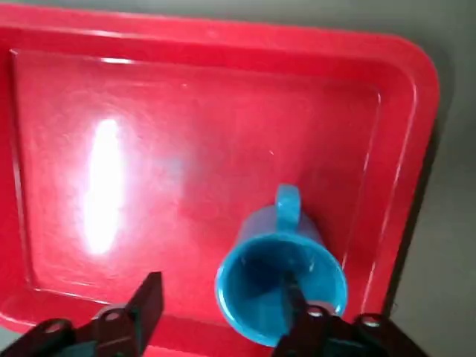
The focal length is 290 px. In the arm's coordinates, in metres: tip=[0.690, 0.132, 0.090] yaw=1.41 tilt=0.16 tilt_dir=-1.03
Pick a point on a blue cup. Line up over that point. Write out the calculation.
Blue cup: at (281, 239)
Going straight down, the gripper lands at: (228, 265)
Offset right in the image ~ 0.031 m
Offset up in the image ~ 0.018 m
Image right, in the arm's axes = (cos(yaw), sin(yaw)) = (cos(1.41), sin(1.41)) = (0.160, 0.987)
Image up, in the arm's axes = (-sin(yaw), cos(yaw)) = (-0.987, 0.160)
Move = offset right * image right + offset up * image up = 0.031 * (0.160, 0.987) + 0.018 * (-0.987, 0.160) = (-0.013, 0.033) m
Target = tip + move = (0.690, 0.132) + (-0.013, 0.033) = (0.677, 0.165) m
Distance to move = sqrt((-0.013)**2 + 0.033**2) = 0.035 m
Lined up before moving (within 0.02 m)? 0.035 >= 0.02, so no
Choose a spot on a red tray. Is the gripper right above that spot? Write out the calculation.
Red tray: at (151, 129)
Going straight down, the gripper lands at: (228, 265)
Offset right in the image ~ -0.070 m
Offset up in the image ~ 0.077 m
Image right, in the arm's axes = (cos(yaw), sin(yaw)) = (cos(1.41), sin(1.41)) = (0.160, 0.987)
Image up, in the arm's axes = (-sin(yaw), cos(yaw)) = (-0.987, 0.160)
Move = offset right * image right + offset up * image up = -0.070 * (0.160, 0.987) + 0.077 * (-0.987, 0.160) = (-0.087, -0.057) m
Target = tip + move = (0.690, 0.132) + (-0.087, -0.057) = (0.603, 0.075) m
Distance to move = sqrt((-0.087)**2 + (-0.057)**2) = 0.104 m
Lined up (within 0.02 m)? 0.104 >= 0.02, so no
